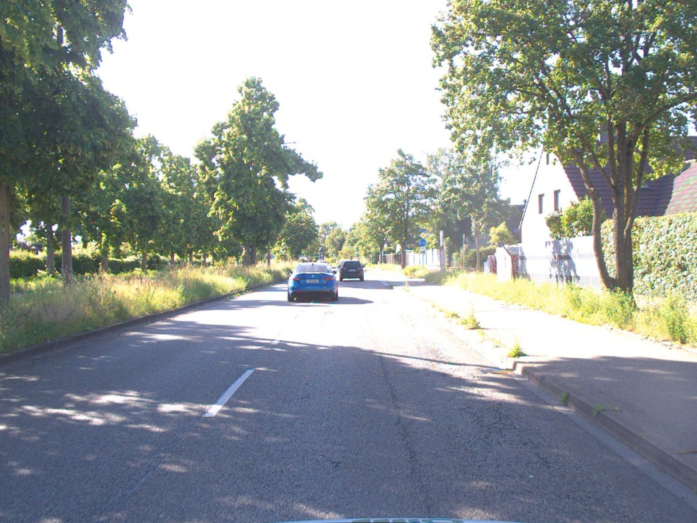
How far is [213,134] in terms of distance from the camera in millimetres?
47908

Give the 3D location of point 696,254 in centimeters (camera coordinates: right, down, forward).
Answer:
(865, -17, 1721)

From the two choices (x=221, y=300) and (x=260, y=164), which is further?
(x=260, y=164)

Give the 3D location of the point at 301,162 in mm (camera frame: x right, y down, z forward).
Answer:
(-3393, -6786, 50829)

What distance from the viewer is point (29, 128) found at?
13.7 meters

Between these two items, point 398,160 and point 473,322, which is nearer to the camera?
point 473,322

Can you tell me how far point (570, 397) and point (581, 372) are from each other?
1.11 m

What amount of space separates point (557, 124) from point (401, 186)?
54672mm

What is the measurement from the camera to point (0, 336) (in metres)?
11.4

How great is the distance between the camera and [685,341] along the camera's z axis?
34.7 ft

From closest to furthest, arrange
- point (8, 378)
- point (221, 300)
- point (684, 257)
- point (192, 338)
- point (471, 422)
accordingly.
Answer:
point (471, 422), point (8, 378), point (192, 338), point (684, 257), point (221, 300)

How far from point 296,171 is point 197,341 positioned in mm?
38281

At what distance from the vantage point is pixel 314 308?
2216cm

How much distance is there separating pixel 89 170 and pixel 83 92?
205 centimetres

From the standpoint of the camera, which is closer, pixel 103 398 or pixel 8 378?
pixel 103 398

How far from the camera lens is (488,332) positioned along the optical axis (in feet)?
44.1

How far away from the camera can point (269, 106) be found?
55167 millimetres

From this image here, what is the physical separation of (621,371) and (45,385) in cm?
720

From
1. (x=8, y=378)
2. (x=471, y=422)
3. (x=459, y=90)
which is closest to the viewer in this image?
(x=471, y=422)

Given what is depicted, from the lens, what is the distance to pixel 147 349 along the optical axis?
1257 cm

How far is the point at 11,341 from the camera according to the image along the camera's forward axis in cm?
1119

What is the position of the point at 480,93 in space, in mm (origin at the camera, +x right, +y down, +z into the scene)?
(2868, -3476, 15155)

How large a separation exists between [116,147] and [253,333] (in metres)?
4.51
